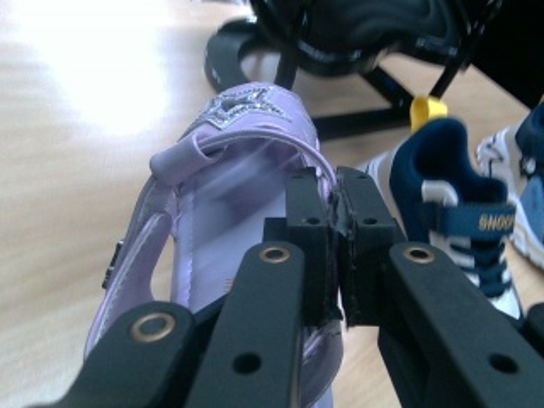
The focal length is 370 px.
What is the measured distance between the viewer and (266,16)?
10.98 inches

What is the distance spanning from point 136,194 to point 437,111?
237 mm

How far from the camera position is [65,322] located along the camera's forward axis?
0.690ft

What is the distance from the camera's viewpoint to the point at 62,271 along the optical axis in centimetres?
22.8

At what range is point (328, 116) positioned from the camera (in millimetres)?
396

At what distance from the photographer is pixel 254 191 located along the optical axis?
13.6 cm

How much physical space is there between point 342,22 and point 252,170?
0.795 ft

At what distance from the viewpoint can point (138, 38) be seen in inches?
16.51

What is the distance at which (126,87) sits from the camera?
358 mm

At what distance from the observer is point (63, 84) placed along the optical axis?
0.338 m

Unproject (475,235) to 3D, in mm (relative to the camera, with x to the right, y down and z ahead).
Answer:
(125, 19, 217)

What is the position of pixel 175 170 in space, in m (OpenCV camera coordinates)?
(-0.028, -0.010, 0.112)

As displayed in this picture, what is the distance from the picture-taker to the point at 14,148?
0.914ft

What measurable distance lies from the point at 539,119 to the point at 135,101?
0.419 m

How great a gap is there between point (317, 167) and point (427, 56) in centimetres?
29.8

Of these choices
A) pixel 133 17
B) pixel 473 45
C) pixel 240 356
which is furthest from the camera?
pixel 133 17

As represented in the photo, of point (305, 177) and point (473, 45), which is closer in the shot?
point (305, 177)

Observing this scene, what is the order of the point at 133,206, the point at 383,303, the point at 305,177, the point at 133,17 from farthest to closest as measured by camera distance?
1. the point at 133,17
2. the point at 133,206
3. the point at 305,177
4. the point at 383,303

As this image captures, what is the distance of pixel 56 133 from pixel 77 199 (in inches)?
2.80

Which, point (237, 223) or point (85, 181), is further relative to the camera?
point (85, 181)

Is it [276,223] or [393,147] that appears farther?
[393,147]

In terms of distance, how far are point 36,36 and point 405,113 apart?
405 mm

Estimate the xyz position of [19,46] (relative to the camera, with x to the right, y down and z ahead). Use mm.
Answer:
(-232, -145, 356)
